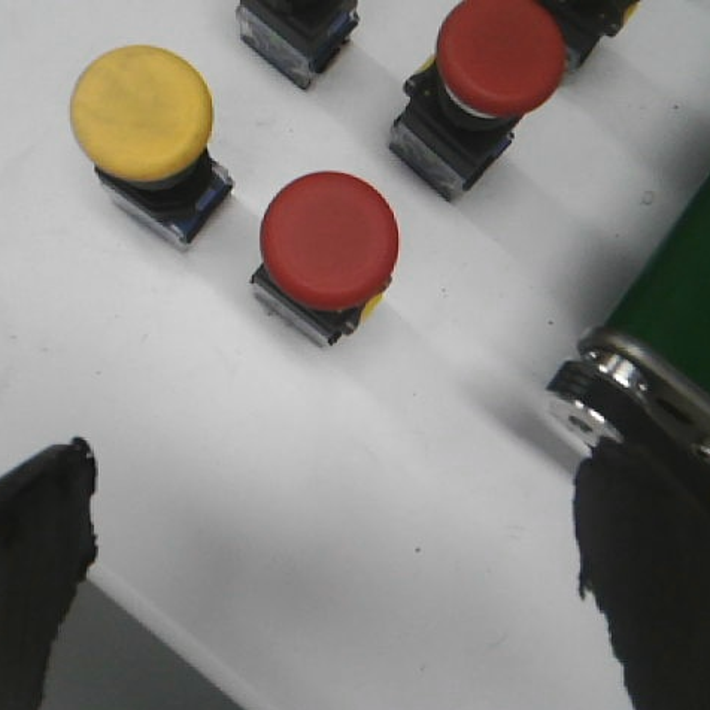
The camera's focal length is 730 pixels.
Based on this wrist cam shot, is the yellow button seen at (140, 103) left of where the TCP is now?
yes

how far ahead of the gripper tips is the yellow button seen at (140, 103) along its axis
About 113 millimeters along the axis.

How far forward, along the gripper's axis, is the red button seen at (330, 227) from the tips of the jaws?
About 101 millimeters along the axis.

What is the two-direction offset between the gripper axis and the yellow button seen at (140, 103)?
Move the gripper 53 millimeters to the left and 58 millimeters up.

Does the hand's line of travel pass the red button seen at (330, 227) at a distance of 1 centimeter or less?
no

